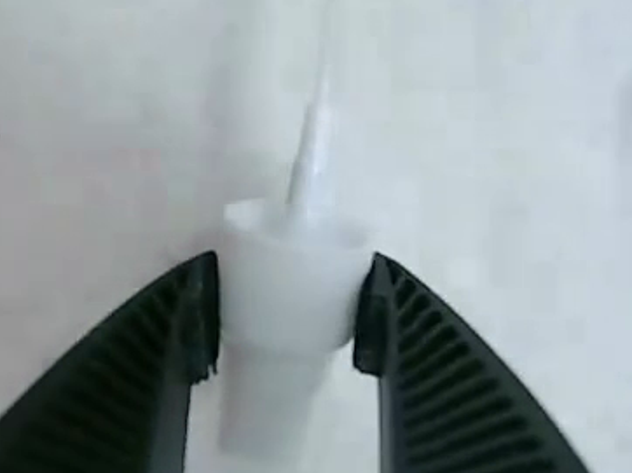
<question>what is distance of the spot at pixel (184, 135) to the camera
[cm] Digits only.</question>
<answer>15.8</answer>
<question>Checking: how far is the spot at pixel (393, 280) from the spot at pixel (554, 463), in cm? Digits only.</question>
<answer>4.7</answer>
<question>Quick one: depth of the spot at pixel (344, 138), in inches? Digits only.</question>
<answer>6.3</answer>
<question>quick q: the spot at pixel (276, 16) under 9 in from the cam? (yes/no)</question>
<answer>yes</answer>
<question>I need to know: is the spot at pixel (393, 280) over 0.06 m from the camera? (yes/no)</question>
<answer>yes</answer>
